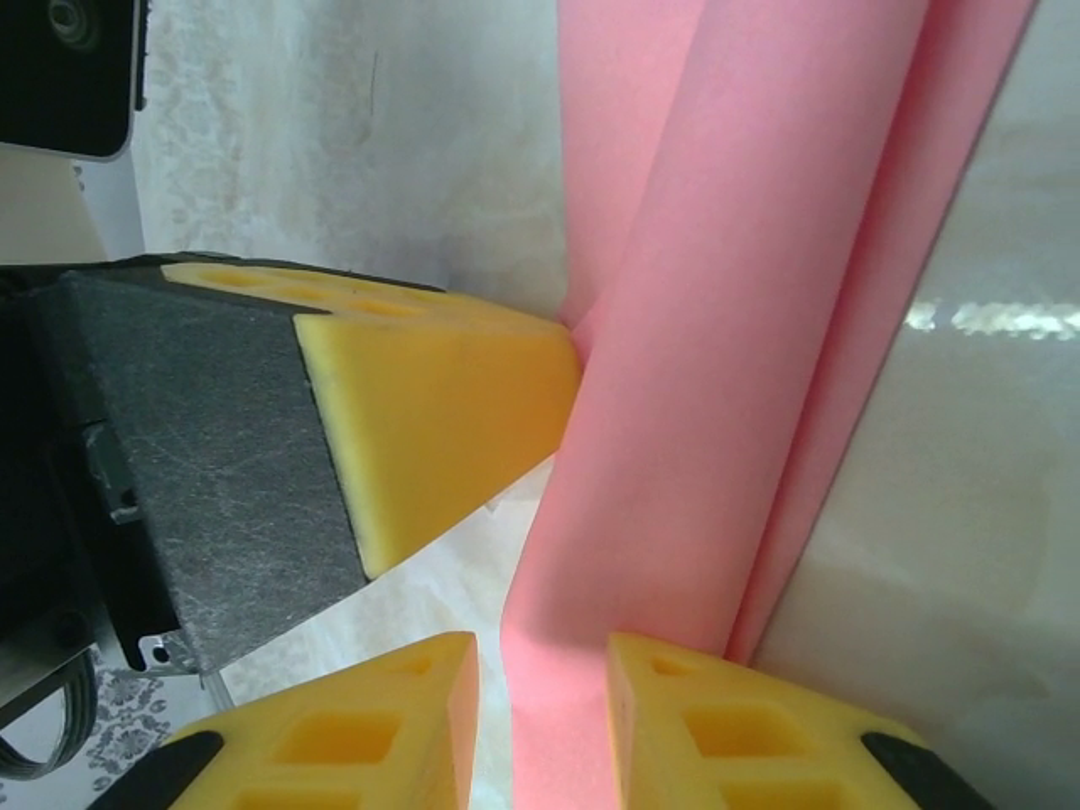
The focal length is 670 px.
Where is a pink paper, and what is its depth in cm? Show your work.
Position in the image: (711, 328)
Edge pixels: (589, 364), (794, 428)
Size in pixels = √((794 - 589)² + (428 - 364)²) = 215 px
Actual size ≈ 2.5 cm
Depth = focal length · actual size / size in pixels = 670 · 2.5 / 215 = 7.8 cm
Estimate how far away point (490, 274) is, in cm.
12.3
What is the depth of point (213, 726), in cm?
6.5
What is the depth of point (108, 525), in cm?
9.4
